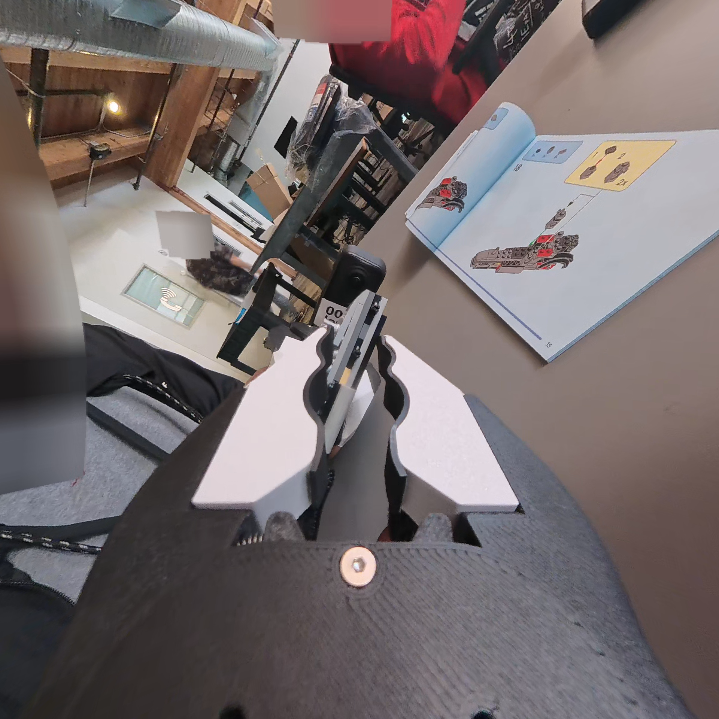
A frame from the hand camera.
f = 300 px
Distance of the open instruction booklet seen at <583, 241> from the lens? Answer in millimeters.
175 millimeters.
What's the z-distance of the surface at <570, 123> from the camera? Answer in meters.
It's roughly 0.240 meters from the lens.
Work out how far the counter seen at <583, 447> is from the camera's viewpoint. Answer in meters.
Its depth is about 0.127 meters.
